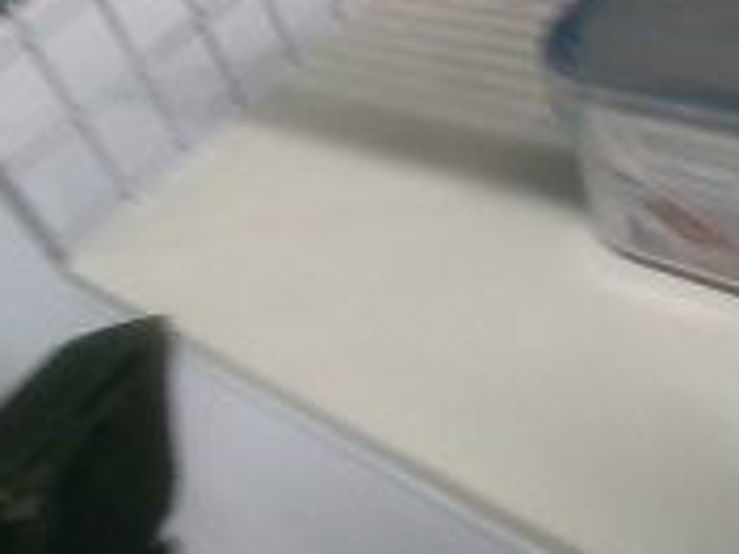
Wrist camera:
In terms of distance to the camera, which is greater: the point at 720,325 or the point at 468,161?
The point at 468,161.
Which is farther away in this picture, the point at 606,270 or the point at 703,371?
The point at 606,270.
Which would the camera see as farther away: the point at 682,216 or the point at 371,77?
The point at 371,77.
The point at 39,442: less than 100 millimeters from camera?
Yes.
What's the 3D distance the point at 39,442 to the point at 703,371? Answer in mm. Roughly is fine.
Around 136 millimeters.
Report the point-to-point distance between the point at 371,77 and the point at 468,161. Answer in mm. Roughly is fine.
Around 61 millimeters.
